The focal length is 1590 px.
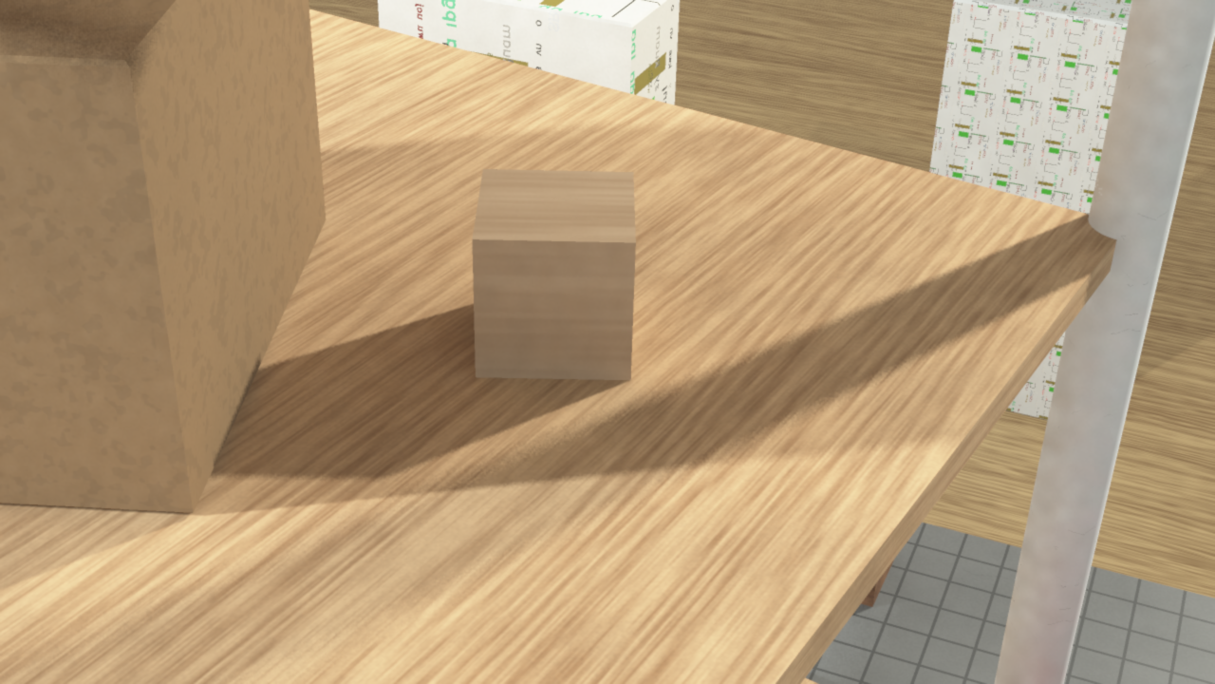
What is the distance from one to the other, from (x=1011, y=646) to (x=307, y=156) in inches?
9.03

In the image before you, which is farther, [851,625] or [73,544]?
[851,625]

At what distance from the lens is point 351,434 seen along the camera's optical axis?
286 mm

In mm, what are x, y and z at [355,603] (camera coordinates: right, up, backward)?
(-39, -41, -247)

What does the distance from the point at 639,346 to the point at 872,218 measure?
0.080m

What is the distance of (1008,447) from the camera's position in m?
2.175

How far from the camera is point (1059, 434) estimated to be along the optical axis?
0.389 metres

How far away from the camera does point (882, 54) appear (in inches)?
134.82

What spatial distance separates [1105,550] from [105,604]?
6.208 ft

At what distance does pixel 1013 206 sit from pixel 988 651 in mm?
191

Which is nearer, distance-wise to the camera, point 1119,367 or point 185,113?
point 185,113

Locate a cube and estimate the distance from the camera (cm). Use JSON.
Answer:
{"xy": [554, 275], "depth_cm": 29.1}

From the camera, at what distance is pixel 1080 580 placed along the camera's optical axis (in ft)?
1.343

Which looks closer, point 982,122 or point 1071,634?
point 1071,634

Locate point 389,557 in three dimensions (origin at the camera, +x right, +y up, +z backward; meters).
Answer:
(-0.035, -0.035, -0.257)

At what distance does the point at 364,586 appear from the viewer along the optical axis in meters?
0.250

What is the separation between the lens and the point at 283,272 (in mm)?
318

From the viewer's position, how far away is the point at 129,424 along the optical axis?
0.255 m
